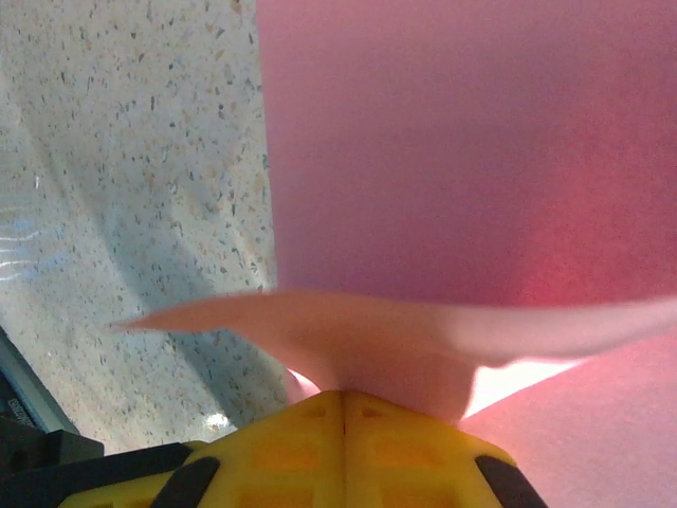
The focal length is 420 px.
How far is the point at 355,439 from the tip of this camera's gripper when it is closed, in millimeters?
25

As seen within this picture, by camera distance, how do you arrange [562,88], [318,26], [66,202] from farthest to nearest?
[66,202]
[318,26]
[562,88]

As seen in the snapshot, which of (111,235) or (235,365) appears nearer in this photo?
(235,365)

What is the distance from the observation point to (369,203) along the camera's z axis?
0.271ft

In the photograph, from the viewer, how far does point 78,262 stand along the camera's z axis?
0.627 ft

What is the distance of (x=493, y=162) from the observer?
0.065 m

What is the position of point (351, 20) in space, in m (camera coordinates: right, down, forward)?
(0.002, -0.044, 0.077)

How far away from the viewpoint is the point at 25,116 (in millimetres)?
205

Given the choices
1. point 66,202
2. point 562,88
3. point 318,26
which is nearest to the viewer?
point 562,88

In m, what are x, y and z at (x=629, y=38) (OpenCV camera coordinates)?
(0.037, -0.028, 0.052)

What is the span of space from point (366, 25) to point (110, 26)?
0.106 metres

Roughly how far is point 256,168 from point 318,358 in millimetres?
48

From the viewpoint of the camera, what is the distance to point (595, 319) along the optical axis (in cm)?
6.0

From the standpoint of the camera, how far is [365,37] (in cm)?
7.6

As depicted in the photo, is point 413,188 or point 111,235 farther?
point 111,235

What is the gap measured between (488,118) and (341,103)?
0.099ft

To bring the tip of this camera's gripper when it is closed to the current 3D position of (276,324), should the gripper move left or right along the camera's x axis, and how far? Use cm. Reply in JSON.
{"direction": "left", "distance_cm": 1.8}

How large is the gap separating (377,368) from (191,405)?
86mm

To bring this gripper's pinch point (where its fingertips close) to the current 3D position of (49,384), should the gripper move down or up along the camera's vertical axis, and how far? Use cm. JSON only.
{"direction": "down", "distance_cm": 4.7}

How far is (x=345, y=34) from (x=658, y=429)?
8.2 cm

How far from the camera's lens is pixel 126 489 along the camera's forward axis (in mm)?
87

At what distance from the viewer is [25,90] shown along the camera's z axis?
0.648 feet

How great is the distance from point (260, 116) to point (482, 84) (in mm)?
53

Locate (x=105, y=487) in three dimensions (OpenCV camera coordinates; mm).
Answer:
(-50, 49, 88)

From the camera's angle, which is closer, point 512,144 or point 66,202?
point 512,144

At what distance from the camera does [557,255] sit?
0.062 metres

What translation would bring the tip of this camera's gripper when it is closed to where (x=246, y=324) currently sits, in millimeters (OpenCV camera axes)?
(-27, -16, 21)
